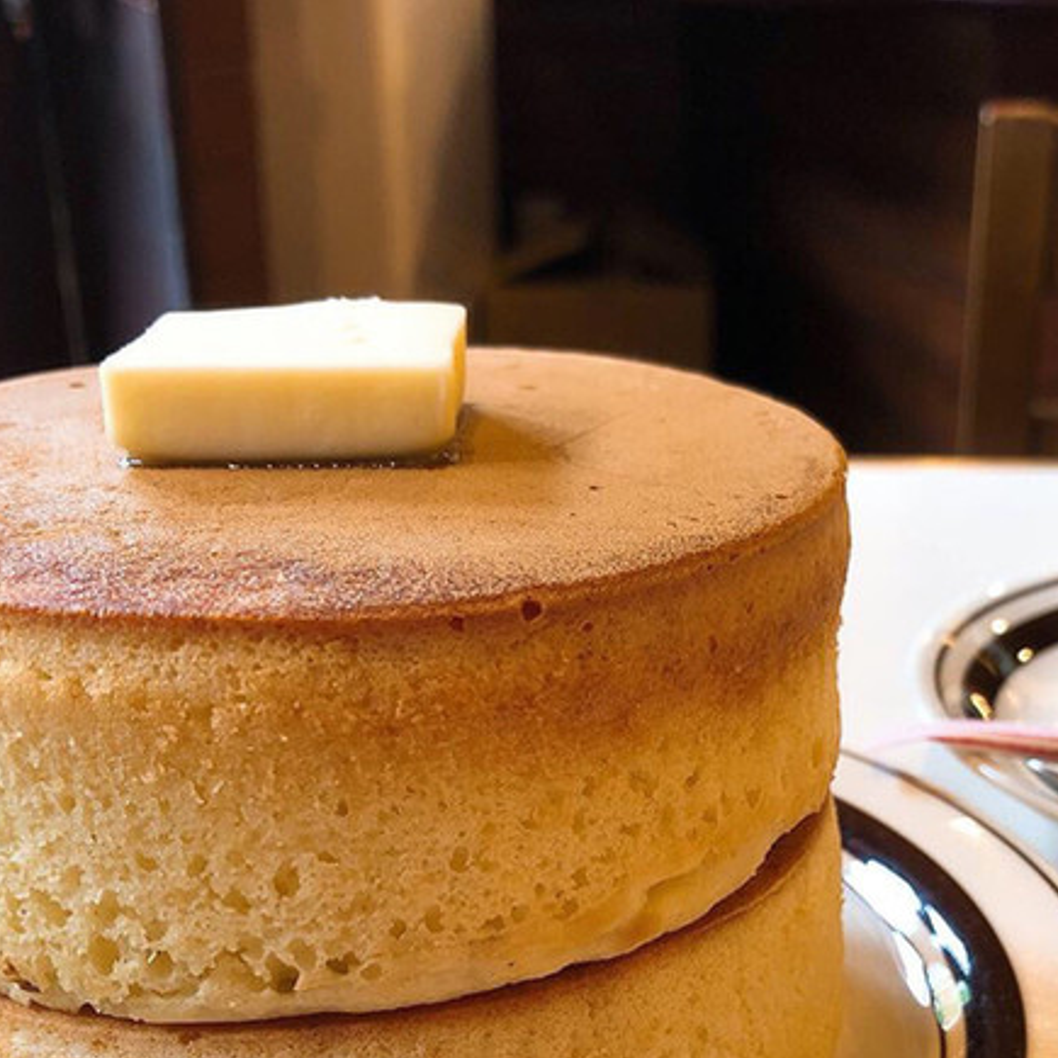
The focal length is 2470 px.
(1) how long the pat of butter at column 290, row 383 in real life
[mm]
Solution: 40 millimeters
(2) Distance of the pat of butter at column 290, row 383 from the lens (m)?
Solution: 0.276 meters
